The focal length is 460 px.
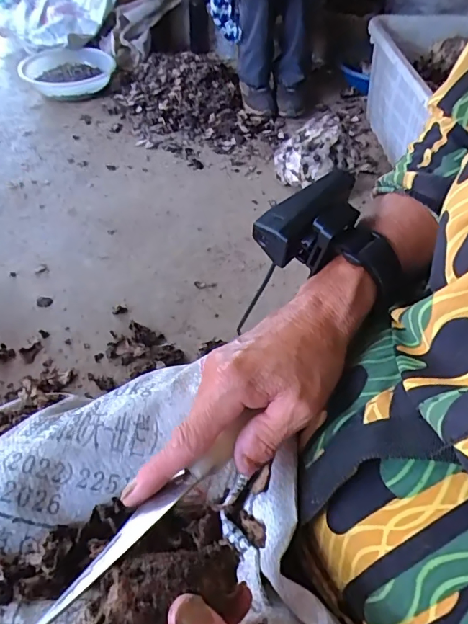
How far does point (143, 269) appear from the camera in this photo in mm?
1029

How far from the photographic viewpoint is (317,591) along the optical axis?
0.868ft

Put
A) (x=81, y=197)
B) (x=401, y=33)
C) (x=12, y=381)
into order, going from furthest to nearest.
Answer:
(x=401, y=33), (x=81, y=197), (x=12, y=381)

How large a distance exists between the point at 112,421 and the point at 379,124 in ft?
4.184

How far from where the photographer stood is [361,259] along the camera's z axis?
0.275 metres

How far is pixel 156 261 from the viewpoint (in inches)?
41.00

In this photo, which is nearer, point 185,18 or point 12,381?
point 12,381

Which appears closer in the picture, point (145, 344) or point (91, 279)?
point (145, 344)

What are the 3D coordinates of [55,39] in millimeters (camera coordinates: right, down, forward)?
(-671, -1023, 1724)

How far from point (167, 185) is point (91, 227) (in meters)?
0.249

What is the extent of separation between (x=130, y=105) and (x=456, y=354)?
63.01 inches

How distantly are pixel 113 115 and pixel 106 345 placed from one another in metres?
0.961

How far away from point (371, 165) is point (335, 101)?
0.461 metres

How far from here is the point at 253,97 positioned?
157.1 cm

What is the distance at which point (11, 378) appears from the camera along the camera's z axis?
82.4cm

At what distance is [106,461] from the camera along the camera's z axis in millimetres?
295

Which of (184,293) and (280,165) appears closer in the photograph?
(184,293)

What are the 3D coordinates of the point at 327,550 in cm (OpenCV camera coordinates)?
(5.2, 13.3, 25.6)

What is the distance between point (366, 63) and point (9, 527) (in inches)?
73.38

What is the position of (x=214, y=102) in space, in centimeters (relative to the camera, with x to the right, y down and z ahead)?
(-6.6, -69.7, 152.8)

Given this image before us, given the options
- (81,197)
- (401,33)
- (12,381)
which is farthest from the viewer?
(401,33)

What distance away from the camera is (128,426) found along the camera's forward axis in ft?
1.011

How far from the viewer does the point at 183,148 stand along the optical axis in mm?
1418
